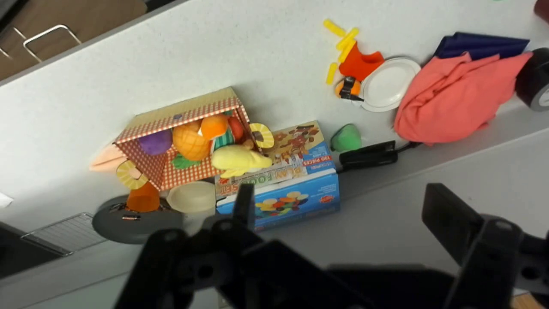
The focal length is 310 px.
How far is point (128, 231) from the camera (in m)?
0.988
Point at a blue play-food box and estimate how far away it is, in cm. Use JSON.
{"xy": [296, 198], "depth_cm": 74.2}
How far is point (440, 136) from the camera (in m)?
0.824
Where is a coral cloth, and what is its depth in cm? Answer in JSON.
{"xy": [460, 88], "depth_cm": 73.5}
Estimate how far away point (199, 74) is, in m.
0.640
